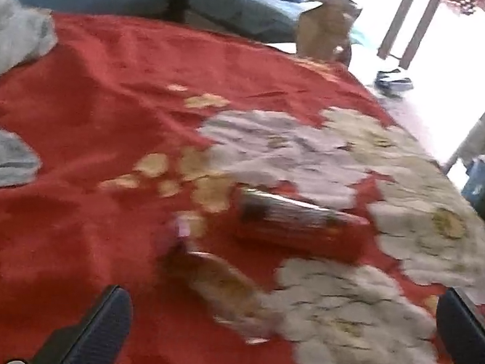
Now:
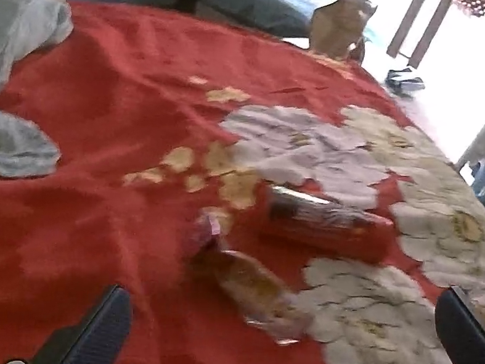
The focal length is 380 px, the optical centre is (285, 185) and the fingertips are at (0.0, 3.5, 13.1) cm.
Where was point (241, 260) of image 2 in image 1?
[211, 261]
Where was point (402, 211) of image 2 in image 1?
[381, 210]
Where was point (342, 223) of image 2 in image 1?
[316, 223]
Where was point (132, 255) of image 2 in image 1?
[106, 258]
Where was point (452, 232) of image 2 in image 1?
[433, 230]
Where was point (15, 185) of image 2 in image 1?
out of view
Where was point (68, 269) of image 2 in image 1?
[45, 272]
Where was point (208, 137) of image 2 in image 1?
[183, 142]
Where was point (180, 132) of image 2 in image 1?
[154, 139]
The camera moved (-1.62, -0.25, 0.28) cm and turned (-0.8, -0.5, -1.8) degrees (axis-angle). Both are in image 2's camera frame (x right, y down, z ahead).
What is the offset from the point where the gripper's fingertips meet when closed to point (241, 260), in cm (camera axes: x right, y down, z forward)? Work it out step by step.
Same point in image 1: (211, 261)
Lens distortion: small
Without the rotation = (211, 261) rotated by (0.8, 0.5, 1.8) degrees = (212, 253)
Parallax in x = 212 - 241 = -29 px
Pixels from centre = 212 - 285 = -73 px
Depth = (focal length * move right - pixels from centre * move ahead) / parallax = (380 * (-1.62) - (-73) * 0.28) / (-29) = (-615.6 - (-20.44)) / (-29) = -595.16 / (-29) = 20.5 cm
Right of the camera = (x - centre x) * depth / focal length = (241 - 285) * 20.5 / 380 = -2.4 cm
Down from the camera = (y - centre y) * depth / focal length = (260 - 185) * 20.5 / 380 = 4.0 cm
Offset = (right, down, depth) - fingertips = (-2.4, 4.0, 20.5) - (0.0, 3.5, 13.1) = (-2.4, 0.5, 7.4) cm
Between the fingers? no
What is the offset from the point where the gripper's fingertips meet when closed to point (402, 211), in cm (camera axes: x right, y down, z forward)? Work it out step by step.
Same point in image 1: (381, 210)
Lens distortion: too large to triangulate
Depth: about 31.7 cm
Right of the camera: about 10.1 cm
Down from the camera: about 2.3 cm
Offset = (right, down, depth) - fingertips = (10.1, 2.3, 31.7) - (0.0, 3.5, 13.1) = (10.1, -1.2, 18.6) cm
Between the fingers? no
